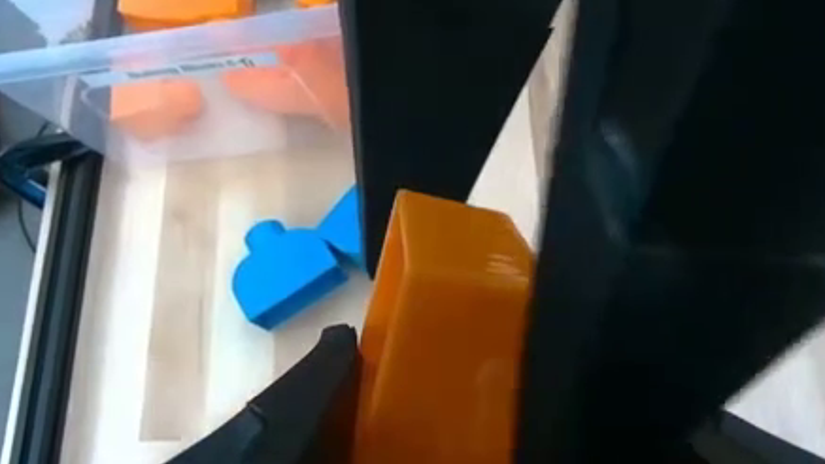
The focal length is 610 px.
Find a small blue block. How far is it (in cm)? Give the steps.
Location: (287, 272)
Endpoints: (237, 295), (322, 239)
Size in the image = sqrt((322 - 237)^2 + (295 - 239)^2) = 102 px
True size ≈ 6.2 cm
Depth = focal length * true size / size in the image = 610 * 6.2 / 102 = 37.1 cm
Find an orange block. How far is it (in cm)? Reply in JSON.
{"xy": [191, 0], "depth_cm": 45.5}
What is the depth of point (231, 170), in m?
0.438
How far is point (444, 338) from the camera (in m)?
0.074
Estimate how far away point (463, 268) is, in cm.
7.4
